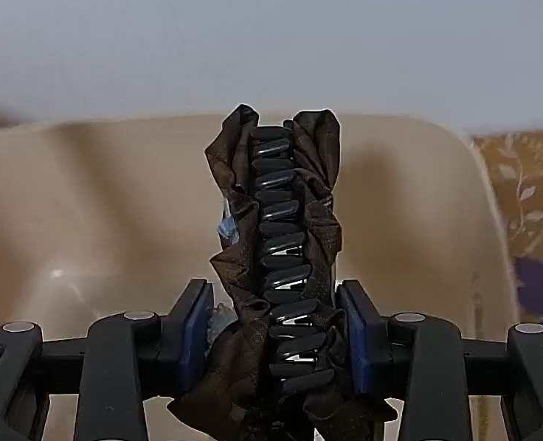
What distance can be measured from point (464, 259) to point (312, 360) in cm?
14.4

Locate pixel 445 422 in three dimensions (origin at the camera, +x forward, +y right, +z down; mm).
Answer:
(67, 23, 27)

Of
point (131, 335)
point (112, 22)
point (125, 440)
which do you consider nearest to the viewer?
point (125, 440)

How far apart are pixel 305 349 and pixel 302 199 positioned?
4.0cm

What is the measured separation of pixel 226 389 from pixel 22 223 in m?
0.27

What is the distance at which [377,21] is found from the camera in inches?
13.13

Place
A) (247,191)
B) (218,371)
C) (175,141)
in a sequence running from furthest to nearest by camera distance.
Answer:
(175,141), (247,191), (218,371)

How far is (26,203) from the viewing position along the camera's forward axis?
324mm

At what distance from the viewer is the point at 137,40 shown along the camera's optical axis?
1.169 ft

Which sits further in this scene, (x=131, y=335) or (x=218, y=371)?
(x=218, y=371)

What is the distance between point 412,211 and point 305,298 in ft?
0.51

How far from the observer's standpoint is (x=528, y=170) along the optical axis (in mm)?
356

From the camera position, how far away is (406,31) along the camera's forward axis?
33.7cm

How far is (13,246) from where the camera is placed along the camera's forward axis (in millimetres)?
338

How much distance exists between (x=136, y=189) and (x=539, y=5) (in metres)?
0.28

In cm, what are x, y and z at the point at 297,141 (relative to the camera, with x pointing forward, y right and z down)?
(14.5, 0.7, -2.1)

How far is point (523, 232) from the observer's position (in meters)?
0.32

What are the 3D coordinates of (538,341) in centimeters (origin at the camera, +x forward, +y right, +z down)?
(8.6, 4.6, 2.2)

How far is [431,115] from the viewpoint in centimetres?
38.4

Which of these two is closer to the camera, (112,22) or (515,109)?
(112,22)

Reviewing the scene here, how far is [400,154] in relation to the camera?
246 mm

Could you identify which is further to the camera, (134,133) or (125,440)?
(134,133)

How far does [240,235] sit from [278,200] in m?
0.01
